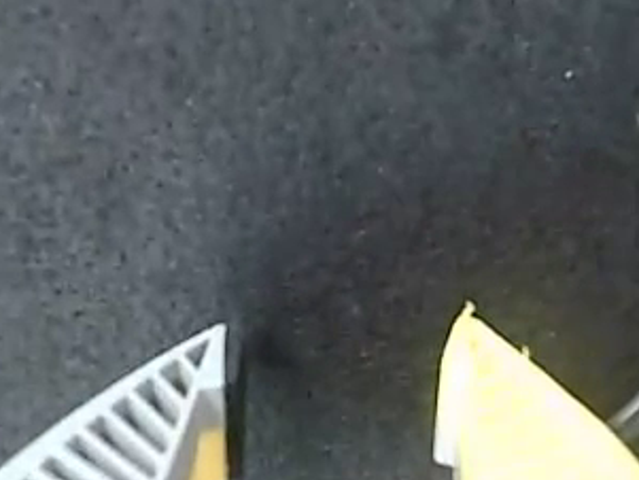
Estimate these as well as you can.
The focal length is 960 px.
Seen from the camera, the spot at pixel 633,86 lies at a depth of 4.6 inches.
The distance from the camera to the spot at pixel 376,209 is 4.8 inches.
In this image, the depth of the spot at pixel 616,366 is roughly 4.9 inches.
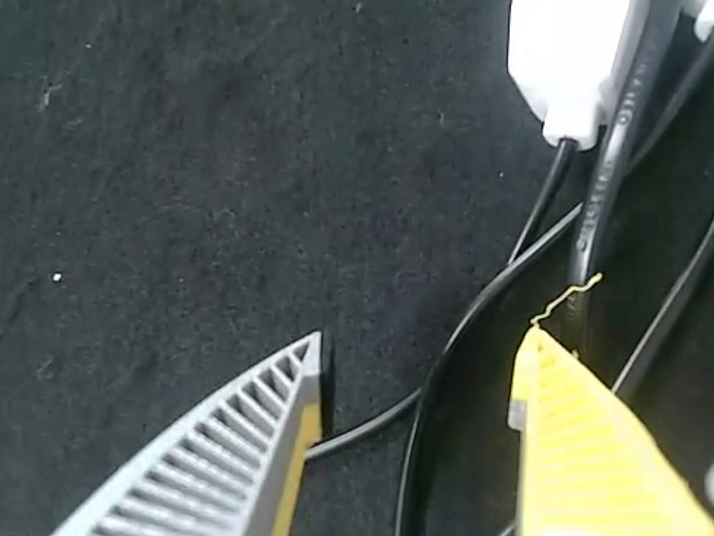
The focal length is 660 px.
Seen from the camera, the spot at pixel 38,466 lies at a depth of 6.8 inches.
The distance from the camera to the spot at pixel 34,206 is 7.2 inches.
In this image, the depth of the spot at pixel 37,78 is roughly 7.4 inches.
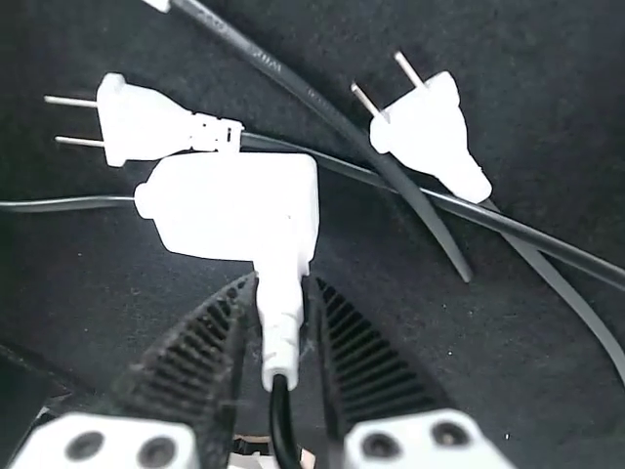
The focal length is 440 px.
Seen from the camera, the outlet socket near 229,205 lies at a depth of 5.0 inches.
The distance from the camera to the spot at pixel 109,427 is 3.0 inches.
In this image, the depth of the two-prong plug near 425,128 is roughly 4.8 inches.
